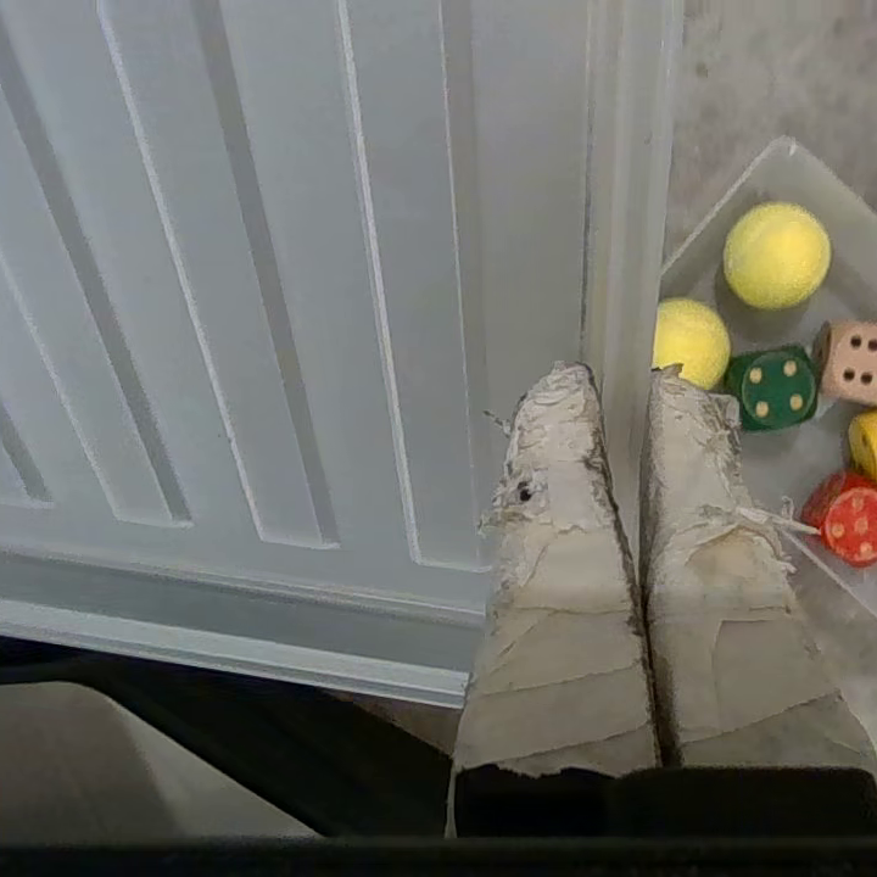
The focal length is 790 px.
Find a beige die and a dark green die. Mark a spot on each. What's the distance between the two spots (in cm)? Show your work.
Beige die: pixel (859, 348), depth ≈ 47.8 cm
Dark green die: pixel (772, 381), depth ≈ 48.1 cm
Difference in the image plane ≈ 5.6 cm
Depth difference = 48.1 - 47.8 = 0.3 cm
Straight-line distance = √(difference in the image plane² + depth difference²) = √(5.6² + 0.3²) = 5.6 cm
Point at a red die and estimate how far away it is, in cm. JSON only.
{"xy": [854, 515], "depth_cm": 48.7}
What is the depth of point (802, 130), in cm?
52.2
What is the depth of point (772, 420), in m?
0.485
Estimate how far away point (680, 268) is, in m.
0.515
